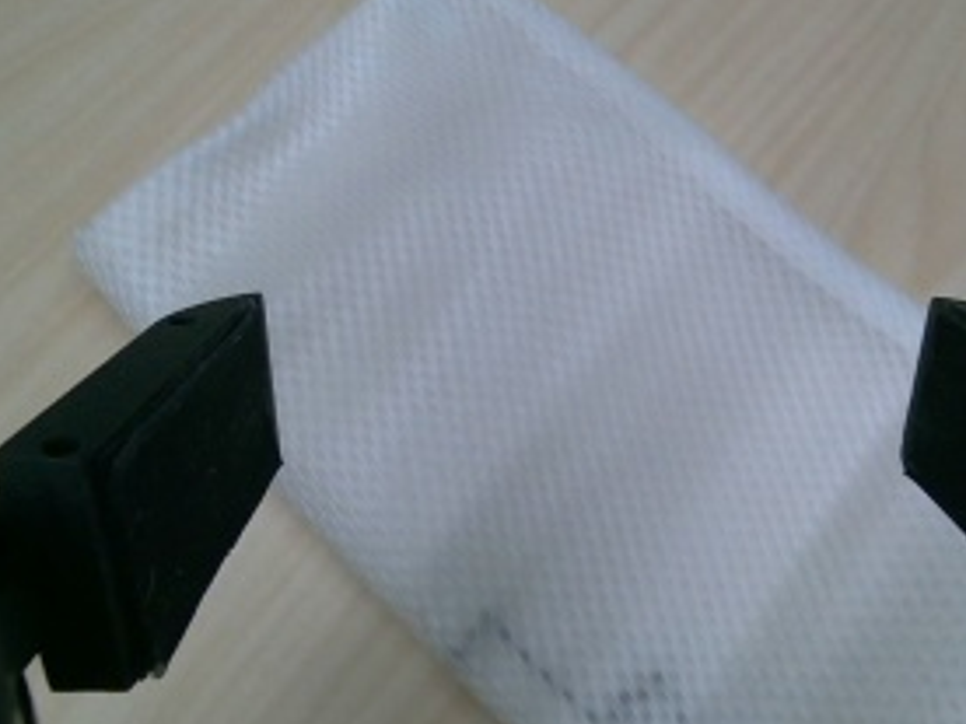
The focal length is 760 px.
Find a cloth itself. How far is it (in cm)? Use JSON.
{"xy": [593, 358], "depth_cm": 20.6}
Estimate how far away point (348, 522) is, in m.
0.19
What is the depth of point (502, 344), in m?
0.21
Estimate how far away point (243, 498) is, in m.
0.09
